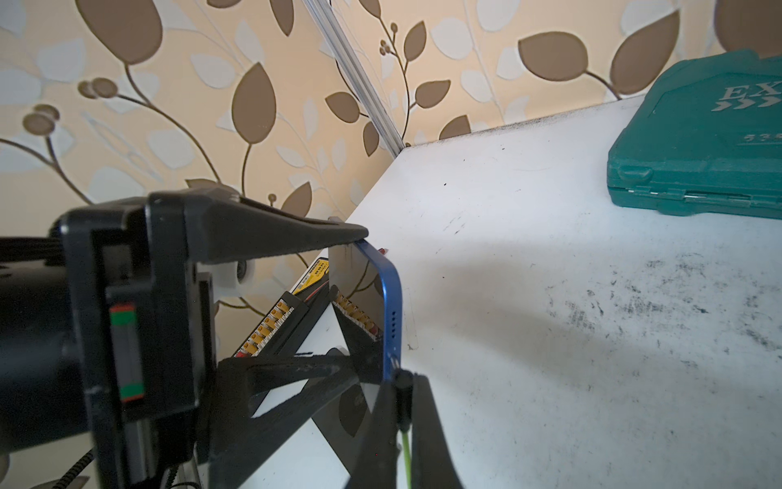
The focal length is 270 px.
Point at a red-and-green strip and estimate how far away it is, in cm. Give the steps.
Position in the image: (127, 351)
Edges: (121, 303), (132, 401)
Size in the image = √((132 − 121)² + (401 − 303)²) = 99 px
Physical size ≈ 3.3 cm
Distance = focal length × physical size / size in the image = 270 × 3.3 / 99 = 9.0 cm
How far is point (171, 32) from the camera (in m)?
0.456
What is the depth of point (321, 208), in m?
0.671
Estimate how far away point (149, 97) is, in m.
0.446
